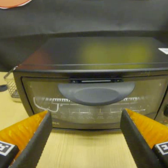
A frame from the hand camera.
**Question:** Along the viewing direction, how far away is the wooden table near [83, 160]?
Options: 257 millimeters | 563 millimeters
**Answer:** 257 millimeters

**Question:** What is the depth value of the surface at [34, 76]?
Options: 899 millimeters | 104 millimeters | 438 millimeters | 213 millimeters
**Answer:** 213 millimeters

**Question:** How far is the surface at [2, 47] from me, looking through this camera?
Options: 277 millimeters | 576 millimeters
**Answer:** 576 millimeters

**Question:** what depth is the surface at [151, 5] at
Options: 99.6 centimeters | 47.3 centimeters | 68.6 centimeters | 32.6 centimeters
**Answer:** 47.3 centimeters

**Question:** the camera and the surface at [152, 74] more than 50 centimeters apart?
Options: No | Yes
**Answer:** No

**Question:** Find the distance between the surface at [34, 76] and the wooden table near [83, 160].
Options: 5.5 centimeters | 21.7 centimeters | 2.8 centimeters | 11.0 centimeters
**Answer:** 21.7 centimeters

